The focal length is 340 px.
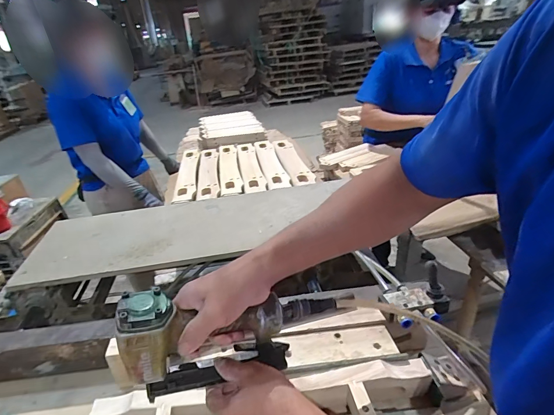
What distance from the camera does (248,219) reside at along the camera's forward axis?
817 millimetres

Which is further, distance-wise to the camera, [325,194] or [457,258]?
[457,258]

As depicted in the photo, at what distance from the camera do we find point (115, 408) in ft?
1.51

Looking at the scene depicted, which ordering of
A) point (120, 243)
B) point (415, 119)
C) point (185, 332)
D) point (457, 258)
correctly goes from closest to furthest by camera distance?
1. point (185, 332)
2. point (120, 243)
3. point (415, 119)
4. point (457, 258)

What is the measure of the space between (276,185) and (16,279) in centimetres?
70.2

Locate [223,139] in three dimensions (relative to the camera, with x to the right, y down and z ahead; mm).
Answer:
(-249, -313, 1529)

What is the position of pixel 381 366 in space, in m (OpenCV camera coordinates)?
(0.149, 0.230, 0.509)

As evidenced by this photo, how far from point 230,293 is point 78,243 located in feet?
1.78

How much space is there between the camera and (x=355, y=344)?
541 mm

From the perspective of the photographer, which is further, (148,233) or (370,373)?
(148,233)

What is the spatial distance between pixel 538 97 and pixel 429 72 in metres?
1.29

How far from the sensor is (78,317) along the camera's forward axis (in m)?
0.69

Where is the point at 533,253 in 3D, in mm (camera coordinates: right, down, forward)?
(194, 35, 282)

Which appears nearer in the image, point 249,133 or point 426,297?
point 426,297

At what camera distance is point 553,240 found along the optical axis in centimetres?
26.0

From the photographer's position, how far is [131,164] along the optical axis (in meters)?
1.36

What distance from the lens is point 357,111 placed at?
2605mm

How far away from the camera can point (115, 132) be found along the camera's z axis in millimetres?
1305

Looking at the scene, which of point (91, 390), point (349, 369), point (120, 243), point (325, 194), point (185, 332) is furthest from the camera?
point (325, 194)

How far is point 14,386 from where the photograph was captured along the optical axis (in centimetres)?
55.8

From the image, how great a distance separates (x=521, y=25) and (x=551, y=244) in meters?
0.16

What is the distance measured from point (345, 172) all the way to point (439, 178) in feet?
3.17

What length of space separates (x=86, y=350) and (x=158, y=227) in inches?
11.89
